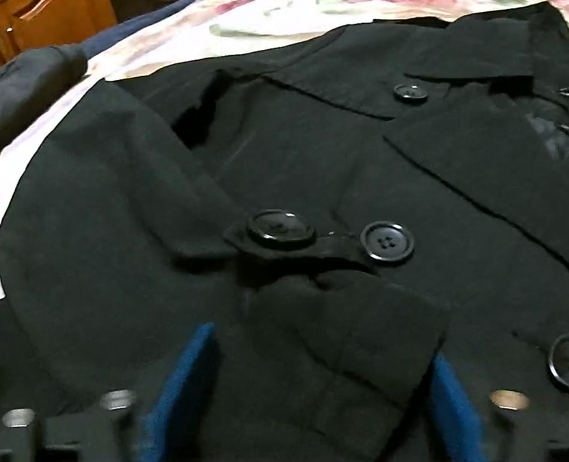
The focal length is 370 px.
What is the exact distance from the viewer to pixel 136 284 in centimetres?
18.3

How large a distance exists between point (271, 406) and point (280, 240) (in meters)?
0.07

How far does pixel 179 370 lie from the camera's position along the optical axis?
4.75 inches

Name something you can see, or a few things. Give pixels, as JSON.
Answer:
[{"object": "buttoned strap", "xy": [329, 244]}]

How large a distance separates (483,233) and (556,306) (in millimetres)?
59

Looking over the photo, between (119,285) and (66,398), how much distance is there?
0.221 ft

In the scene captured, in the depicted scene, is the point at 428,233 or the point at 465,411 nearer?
the point at 465,411

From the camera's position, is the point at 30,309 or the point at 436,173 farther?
the point at 436,173

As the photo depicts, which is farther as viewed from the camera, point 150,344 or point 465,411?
point 150,344

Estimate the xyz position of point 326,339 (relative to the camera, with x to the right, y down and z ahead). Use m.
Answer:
(0.016, 0.043, 0.142)

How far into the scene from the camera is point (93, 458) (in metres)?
0.07

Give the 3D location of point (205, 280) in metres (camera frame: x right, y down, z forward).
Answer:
(-0.040, 0.025, 0.183)

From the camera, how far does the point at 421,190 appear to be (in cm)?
21.1

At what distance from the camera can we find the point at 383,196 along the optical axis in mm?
210

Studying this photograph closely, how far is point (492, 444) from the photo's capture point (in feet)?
0.26

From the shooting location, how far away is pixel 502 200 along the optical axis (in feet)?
0.63

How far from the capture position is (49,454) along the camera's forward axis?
7.6cm

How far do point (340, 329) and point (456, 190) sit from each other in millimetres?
121
